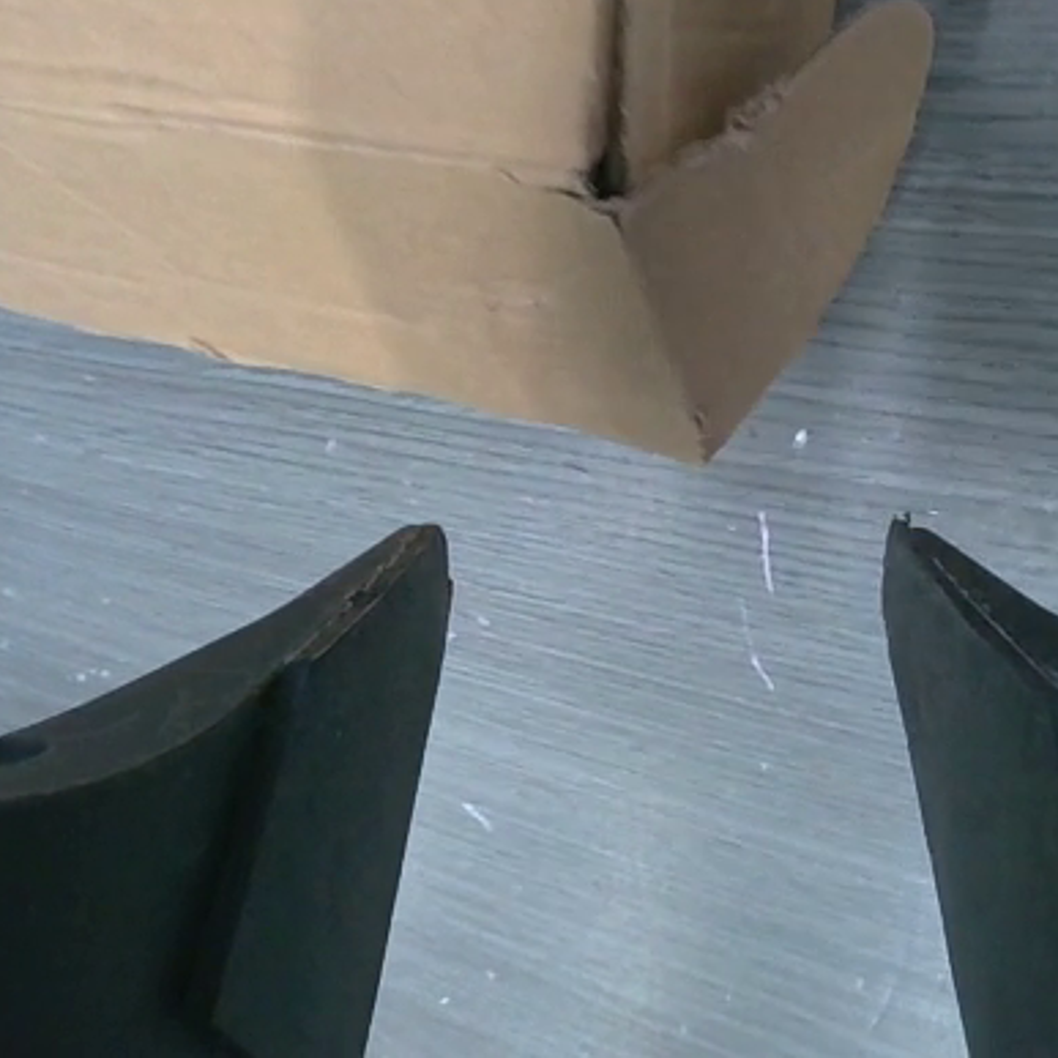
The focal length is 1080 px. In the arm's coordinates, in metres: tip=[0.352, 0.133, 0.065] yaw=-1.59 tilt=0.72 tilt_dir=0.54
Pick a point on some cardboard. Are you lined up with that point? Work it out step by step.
Cardboard: pixel (416, 66)
Going straight down, the gripper lands at: (783, 440)
Offset right in the image ≈ -0.024 m
Offset up in the image ≈ 0.063 m
Image right, in the arm's axes = (cos(yaw), sin(yaw)) = (cos(-1.59), sin(-1.59)) = (-0.019, -1.000)
Image up, in the arm's axes = (-sin(yaw), cos(yaw)) = (1.000, -0.019)
Move = offset right × image right + offset up × image up = -0.024 × (-0.019, -1.000) + 0.063 × (1.000, -0.019) = (0.063, 0.023) m
Goal = tip + move = (0.352, 0.133) + (0.063, 0.023) = (0.415, 0.156) m
Distance to move = √(0.063² + 0.023²) = 0.067 m
Lined up (within 0.02 m)? 0.067 ≥ 0.02, so no
